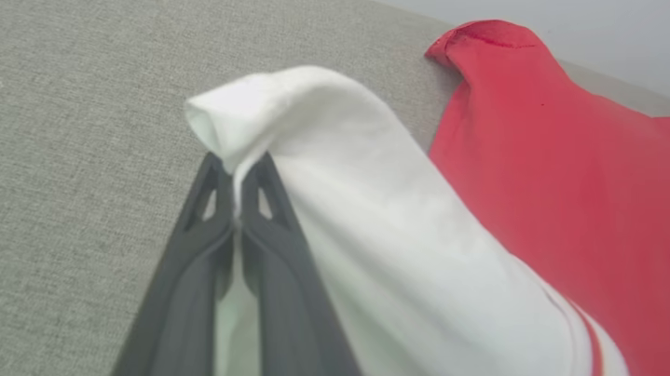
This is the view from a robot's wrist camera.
<question>Which has the lower depth value, pixel (147, 58) or pixel (50, 272)? Answer in a sentence.</question>
<answer>Pixel (50, 272) is the nearer one.</answer>
<question>depth from camera for pixel (144, 18)
Tell me briefly.</question>
<answer>27.3 centimetres from the camera.</answer>
<question>What is the depth value of pixel (112, 118)? Tell me briefly.</question>
<answer>Depth: 21.2 centimetres.</answer>
